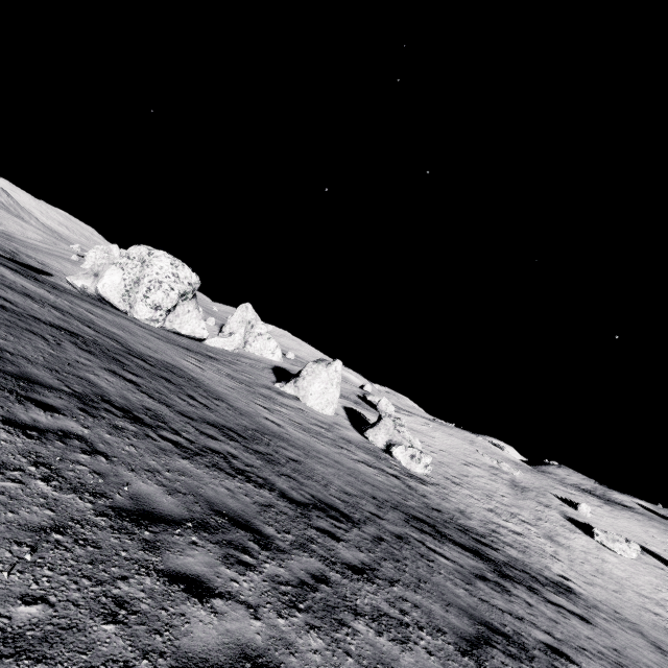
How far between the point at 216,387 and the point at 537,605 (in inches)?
606

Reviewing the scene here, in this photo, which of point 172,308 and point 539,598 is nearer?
point 539,598

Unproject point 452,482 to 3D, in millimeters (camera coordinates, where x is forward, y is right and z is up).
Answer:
(27328, 9693, -12170)

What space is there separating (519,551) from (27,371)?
2285 cm

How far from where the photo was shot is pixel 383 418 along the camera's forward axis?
90.8ft

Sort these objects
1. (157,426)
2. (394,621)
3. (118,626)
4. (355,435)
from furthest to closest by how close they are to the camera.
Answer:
(355,435) → (157,426) → (394,621) → (118,626)

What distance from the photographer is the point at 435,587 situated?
24.7 ft

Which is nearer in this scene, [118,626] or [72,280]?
[118,626]

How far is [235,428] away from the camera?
1152cm

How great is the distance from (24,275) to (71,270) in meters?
47.7

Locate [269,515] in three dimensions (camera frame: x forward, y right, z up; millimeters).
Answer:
(6359, -1222, -3448)

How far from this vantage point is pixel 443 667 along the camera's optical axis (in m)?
4.70

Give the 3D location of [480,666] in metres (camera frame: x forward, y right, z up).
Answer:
(5.30, 2.33, -5.28)

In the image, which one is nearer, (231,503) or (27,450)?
(27,450)

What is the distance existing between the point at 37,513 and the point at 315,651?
322cm

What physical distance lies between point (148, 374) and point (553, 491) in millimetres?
47628

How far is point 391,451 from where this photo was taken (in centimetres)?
2428

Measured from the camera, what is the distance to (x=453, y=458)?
35.5 m

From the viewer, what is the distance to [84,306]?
2081 cm

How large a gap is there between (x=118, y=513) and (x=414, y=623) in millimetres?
4913

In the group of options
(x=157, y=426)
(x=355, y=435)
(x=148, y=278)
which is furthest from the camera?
(x=148, y=278)

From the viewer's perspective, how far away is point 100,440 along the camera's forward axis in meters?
5.43

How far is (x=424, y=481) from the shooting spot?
2256 centimetres
